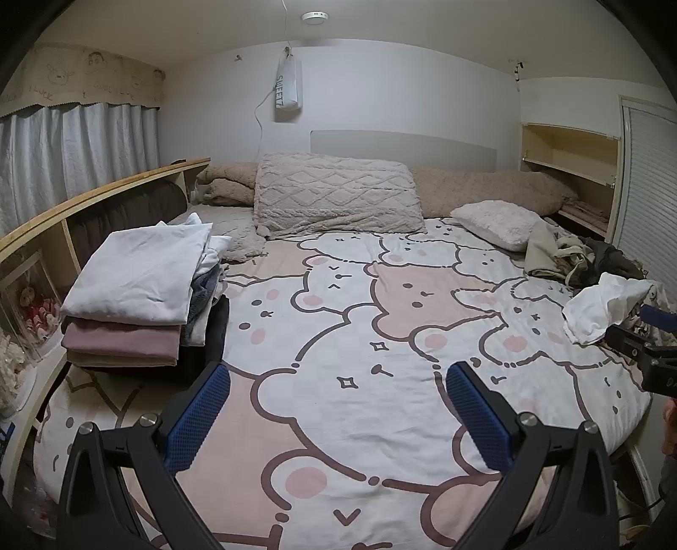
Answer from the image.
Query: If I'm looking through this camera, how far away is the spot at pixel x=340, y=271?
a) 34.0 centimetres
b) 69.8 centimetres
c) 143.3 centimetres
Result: b
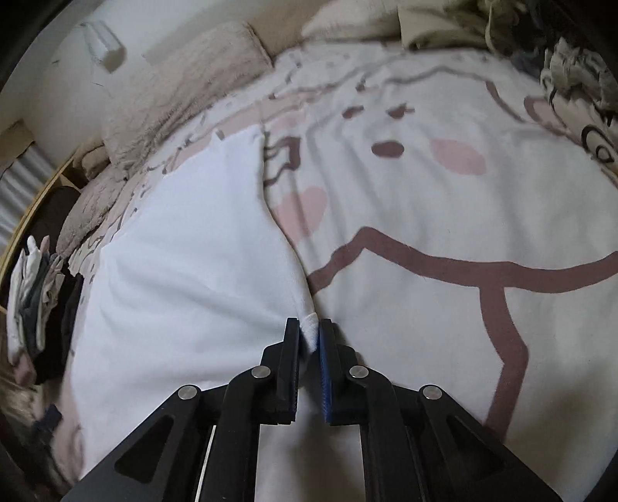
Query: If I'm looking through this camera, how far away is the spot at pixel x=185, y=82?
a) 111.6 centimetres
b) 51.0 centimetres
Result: b
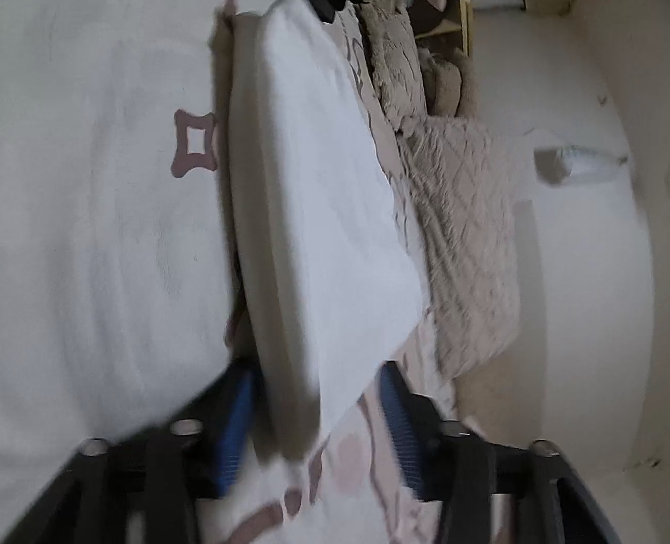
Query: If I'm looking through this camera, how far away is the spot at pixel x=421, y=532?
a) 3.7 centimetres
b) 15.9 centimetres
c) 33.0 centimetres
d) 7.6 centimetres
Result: c
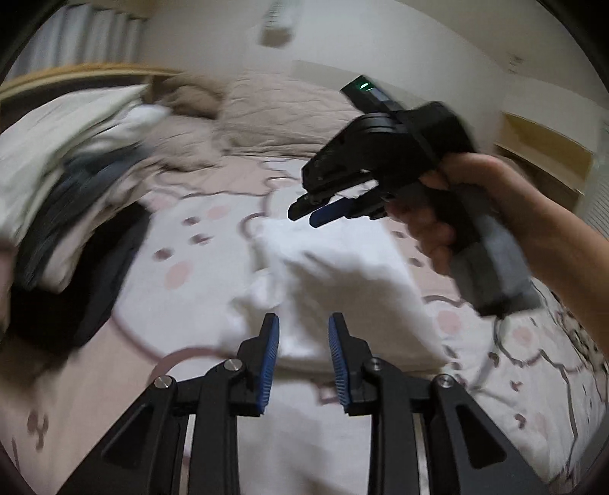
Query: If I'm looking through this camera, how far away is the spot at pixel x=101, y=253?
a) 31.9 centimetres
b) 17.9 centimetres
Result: b
